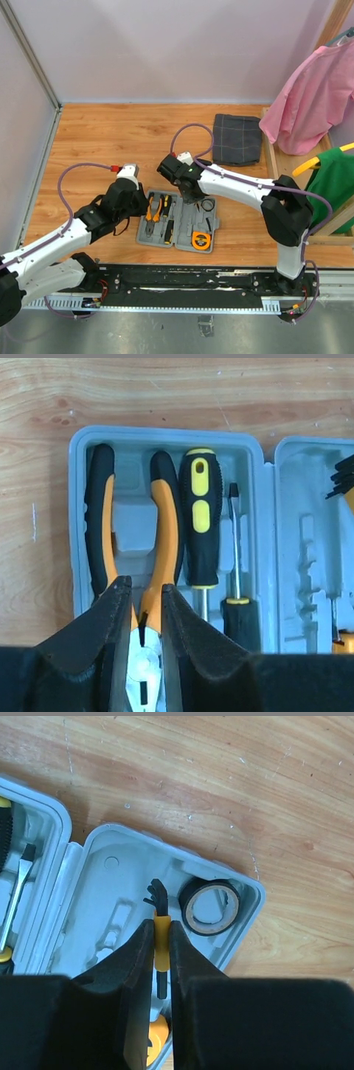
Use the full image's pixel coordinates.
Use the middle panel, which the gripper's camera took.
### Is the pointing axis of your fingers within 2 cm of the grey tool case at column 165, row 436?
Yes

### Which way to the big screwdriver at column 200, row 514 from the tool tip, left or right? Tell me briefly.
Right.

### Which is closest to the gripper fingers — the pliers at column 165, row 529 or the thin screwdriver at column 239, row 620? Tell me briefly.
The pliers is closer.

